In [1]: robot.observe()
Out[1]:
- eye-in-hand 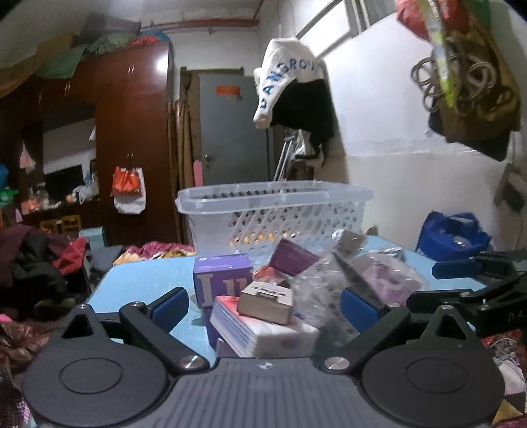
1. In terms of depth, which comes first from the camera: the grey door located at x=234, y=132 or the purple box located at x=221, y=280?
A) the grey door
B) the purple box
B) the purple box
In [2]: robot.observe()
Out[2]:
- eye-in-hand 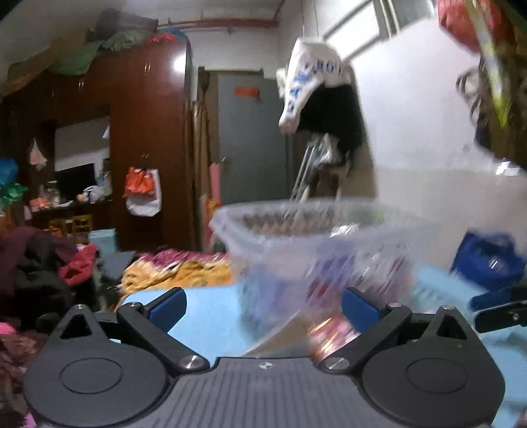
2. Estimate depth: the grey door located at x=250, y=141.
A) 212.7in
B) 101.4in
B) 101.4in
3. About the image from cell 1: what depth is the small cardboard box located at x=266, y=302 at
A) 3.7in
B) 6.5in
B) 6.5in
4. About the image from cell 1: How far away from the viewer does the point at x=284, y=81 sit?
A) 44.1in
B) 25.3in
A) 44.1in
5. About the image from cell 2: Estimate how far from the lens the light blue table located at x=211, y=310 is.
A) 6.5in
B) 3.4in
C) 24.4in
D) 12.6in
D) 12.6in
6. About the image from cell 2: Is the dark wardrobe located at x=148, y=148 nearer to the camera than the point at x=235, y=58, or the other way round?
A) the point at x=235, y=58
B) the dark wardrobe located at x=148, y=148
B) the dark wardrobe located at x=148, y=148
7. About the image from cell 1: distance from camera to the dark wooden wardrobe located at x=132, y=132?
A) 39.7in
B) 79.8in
B) 79.8in
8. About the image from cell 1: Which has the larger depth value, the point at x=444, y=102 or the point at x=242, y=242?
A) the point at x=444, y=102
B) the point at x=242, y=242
A) the point at x=444, y=102
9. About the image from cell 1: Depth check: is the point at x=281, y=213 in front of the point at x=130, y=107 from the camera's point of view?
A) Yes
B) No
A) Yes
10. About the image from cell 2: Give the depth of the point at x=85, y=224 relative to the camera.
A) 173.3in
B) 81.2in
B) 81.2in
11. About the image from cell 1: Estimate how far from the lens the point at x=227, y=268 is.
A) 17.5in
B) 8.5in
B) 8.5in
